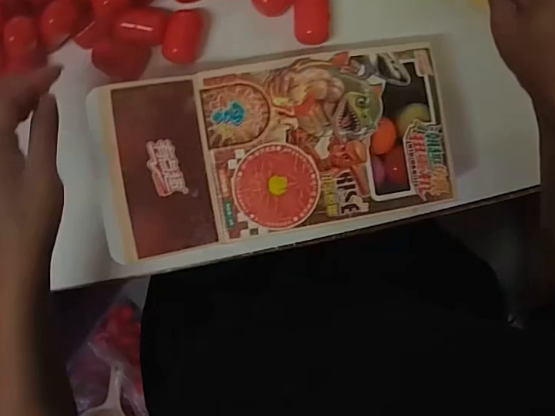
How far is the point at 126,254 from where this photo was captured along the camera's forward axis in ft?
1.052

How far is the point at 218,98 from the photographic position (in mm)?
334

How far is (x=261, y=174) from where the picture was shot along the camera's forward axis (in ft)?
1.125

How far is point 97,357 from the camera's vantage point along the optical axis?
91.7cm

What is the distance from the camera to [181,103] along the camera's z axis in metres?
0.323

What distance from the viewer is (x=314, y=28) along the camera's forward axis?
376 millimetres

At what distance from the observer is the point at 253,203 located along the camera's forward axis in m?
0.343

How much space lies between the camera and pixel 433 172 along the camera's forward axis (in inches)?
13.56

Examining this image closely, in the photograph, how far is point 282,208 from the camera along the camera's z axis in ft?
1.131
